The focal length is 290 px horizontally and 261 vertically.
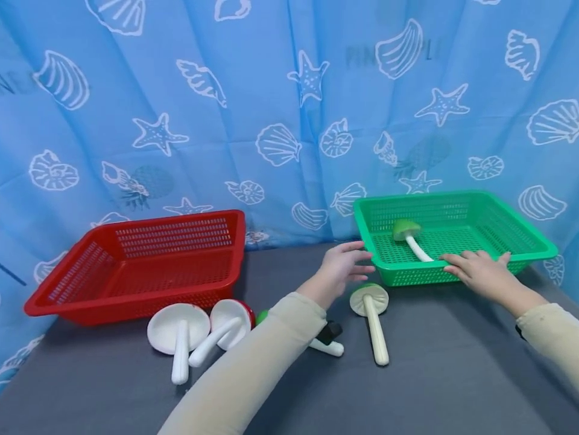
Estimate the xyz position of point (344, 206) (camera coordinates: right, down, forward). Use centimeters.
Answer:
(13.9, -3.0, 70.7)

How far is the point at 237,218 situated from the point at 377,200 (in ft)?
1.14

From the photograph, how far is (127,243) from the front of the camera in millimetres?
752

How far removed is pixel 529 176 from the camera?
1.932 ft

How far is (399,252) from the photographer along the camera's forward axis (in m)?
0.65

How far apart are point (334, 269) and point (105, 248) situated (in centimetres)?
60.4

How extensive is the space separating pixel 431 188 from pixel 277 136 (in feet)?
1.34

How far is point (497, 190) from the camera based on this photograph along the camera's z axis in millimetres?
638

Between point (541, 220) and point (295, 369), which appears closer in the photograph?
point (295, 369)

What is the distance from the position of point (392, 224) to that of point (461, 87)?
1.206ft

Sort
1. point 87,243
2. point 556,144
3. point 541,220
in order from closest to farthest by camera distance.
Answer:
point 556,144 → point 541,220 → point 87,243

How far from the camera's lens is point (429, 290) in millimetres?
558

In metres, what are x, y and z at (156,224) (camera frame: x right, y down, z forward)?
(-0.327, 0.019, 0.754)

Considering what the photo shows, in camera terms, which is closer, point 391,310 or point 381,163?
point 391,310

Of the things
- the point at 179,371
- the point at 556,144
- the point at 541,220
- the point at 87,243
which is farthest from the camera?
the point at 87,243

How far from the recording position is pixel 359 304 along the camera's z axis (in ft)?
1.72

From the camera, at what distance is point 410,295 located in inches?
21.79

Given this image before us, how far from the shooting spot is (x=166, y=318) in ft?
1.71

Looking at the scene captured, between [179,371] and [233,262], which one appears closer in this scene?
[179,371]

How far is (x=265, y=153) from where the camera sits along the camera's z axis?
0.60m

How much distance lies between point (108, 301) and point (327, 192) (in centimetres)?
48.2

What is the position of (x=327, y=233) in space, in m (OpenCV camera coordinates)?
(0.097, 0.044, 0.717)

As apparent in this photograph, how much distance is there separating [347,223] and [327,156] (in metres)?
0.22
